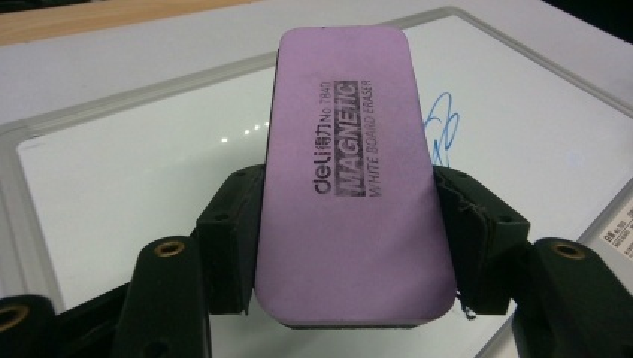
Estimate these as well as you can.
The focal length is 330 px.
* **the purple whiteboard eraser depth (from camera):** 7.8 cm.
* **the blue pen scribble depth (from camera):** 25.2 cm.
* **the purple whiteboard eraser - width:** 4.5 cm.
